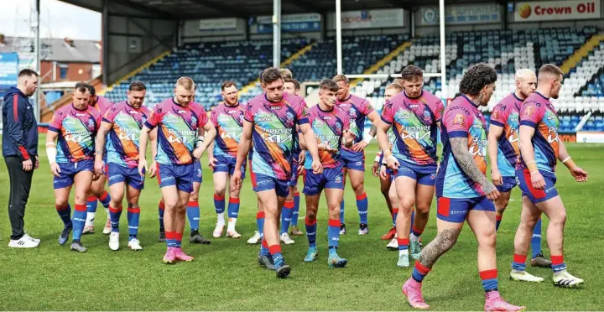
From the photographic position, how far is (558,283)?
6.72m

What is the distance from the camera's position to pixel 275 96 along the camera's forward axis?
7.58 m

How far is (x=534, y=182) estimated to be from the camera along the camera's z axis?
6336 millimetres

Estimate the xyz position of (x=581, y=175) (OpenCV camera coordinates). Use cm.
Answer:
(260, 18, 708)

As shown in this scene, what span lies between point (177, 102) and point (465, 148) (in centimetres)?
390

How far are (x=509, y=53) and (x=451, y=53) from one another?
2840 millimetres

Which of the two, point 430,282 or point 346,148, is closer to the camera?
point 430,282

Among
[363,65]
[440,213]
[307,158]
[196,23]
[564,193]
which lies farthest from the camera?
[196,23]

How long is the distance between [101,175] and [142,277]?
10.6 ft

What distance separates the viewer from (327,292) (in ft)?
21.9

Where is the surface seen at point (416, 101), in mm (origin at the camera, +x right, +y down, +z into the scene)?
(1198, -566, 7969)

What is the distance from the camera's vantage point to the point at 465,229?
1027 centimetres

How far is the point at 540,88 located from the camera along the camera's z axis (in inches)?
267

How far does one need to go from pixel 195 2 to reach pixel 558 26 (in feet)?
62.7

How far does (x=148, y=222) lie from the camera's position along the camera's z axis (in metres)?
11.5

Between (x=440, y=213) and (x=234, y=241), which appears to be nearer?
(x=440, y=213)

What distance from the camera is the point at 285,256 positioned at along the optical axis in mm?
8695

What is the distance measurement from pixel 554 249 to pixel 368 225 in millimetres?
4335

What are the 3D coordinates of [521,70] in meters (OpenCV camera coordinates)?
(2.17, -0.84, 7.55)

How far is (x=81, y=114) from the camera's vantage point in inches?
369

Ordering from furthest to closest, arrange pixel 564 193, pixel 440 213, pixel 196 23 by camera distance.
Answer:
pixel 196 23 > pixel 564 193 > pixel 440 213

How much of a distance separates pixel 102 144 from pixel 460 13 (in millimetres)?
33760
